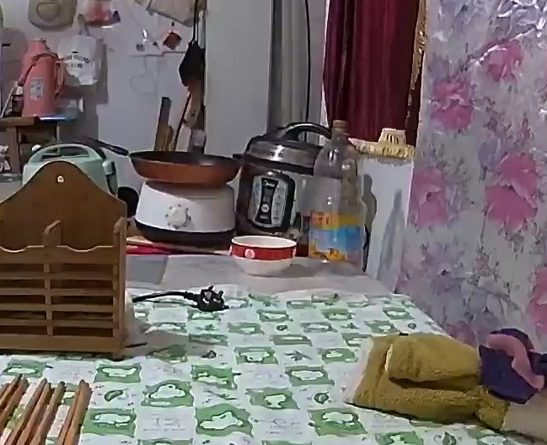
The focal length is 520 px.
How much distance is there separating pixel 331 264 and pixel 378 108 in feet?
1.253

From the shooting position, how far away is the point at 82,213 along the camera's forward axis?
52.7 cm

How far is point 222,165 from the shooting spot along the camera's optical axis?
1128mm

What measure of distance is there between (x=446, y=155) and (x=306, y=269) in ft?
1.185

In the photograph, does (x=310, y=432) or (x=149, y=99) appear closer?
(x=310, y=432)

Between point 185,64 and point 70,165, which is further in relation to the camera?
point 185,64

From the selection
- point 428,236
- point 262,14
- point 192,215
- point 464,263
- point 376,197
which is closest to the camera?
point 464,263

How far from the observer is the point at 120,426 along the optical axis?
1.189ft

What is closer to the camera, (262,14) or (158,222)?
(158,222)

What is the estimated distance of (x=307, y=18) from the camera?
250.1 cm

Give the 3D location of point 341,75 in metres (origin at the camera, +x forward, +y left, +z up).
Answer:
(1.294, -0.185, 0.377)

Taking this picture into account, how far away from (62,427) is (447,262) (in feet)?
2.177

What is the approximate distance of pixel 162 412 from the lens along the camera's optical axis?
0.390m

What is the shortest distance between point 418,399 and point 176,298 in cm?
40.6

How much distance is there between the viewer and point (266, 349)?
0.547 m

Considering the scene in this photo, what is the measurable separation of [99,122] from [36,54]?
56.1 cm

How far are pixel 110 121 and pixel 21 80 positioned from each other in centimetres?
56.9

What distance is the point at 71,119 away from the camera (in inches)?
88.18

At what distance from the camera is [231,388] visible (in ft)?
1.483

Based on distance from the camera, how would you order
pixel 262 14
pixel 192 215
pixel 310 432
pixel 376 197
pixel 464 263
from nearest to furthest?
1. pixel 310 432
2. pixel 464 263
3. pixel 192 215
4. pixel 376 197
5. pixel 262 14

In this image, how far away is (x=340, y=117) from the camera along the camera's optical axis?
1317 mm

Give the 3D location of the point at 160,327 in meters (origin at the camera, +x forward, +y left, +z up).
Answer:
(0.604, 0.135, -0.125)

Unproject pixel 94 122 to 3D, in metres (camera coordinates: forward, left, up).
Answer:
(2.572, 0.897, 0.544)
